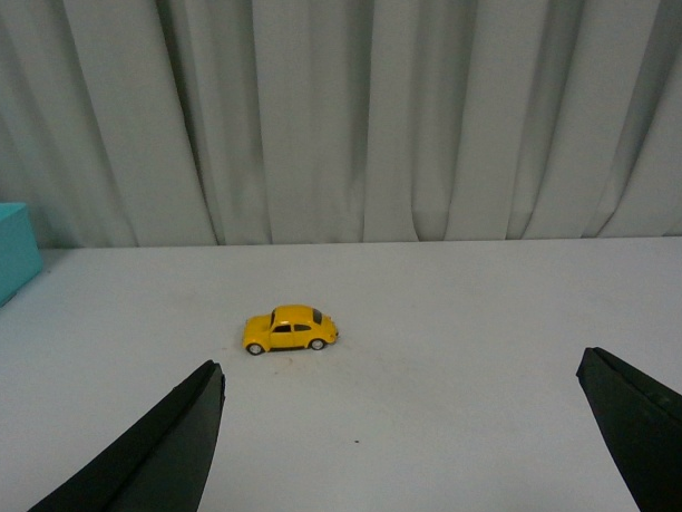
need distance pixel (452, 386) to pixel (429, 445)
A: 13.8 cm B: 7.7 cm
B
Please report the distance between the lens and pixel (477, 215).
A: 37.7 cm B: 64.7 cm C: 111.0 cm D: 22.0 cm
B
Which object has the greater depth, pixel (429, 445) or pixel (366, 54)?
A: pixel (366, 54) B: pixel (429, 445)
A
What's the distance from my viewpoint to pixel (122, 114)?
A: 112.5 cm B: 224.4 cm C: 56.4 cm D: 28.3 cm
C
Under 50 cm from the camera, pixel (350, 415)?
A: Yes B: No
A
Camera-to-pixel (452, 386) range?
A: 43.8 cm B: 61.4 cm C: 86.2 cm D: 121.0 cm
A
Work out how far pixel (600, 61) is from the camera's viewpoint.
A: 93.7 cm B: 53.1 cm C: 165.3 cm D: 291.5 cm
B
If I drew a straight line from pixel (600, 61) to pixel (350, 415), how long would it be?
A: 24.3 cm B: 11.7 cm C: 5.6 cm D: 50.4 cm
D
